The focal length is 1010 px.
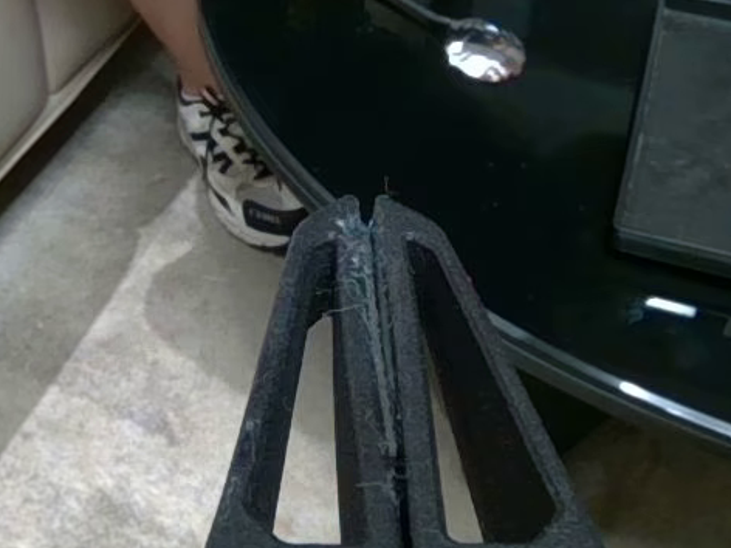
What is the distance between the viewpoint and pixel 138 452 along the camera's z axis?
38.52 inches

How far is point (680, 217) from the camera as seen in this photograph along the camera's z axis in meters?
0.558

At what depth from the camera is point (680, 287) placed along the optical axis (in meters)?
0.527

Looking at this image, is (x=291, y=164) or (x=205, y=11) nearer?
(x=291, y=164)

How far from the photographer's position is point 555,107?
0.632m

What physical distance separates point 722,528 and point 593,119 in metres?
0.484

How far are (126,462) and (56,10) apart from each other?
0.516 meters

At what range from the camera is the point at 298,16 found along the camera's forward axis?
69.8 cm

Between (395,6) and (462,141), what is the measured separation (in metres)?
0.151

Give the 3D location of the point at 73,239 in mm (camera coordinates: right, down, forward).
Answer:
(-346, -39, 1166)

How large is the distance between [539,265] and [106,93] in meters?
0.969

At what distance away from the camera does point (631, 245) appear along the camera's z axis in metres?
0.535

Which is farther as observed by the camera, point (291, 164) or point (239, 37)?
point (239, 37)

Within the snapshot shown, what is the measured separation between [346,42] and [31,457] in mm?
545

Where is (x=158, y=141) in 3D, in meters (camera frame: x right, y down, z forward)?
(-0.271, -0.169, 1.293)

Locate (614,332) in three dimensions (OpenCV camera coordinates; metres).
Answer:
(0.119, 0.029, 0.501)

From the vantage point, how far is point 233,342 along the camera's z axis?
41.80 inches

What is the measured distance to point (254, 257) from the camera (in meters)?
1.151

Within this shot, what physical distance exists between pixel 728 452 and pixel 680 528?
0.514 meters

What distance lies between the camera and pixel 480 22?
0.695 metres
